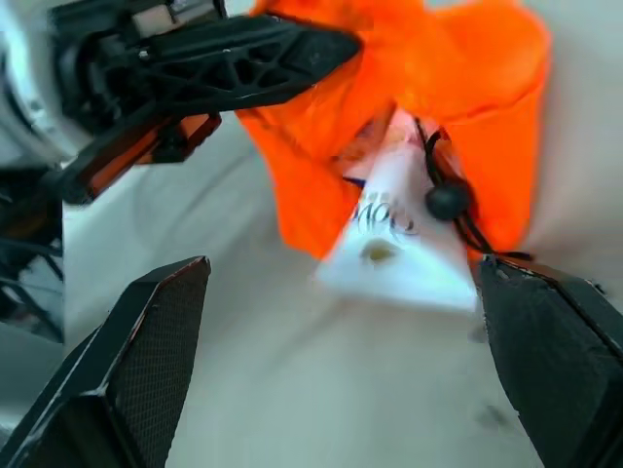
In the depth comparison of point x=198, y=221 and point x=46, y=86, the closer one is point x=46, y=86.
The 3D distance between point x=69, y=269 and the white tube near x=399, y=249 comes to 11.4 inches.
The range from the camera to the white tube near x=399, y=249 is 4.9 inches.
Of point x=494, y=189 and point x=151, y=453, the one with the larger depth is point x=494, y=189.
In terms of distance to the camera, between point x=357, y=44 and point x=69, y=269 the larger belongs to point x=69, y=269.
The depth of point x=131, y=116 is 5.6 inches.
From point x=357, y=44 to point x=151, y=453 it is 4.9 inches.
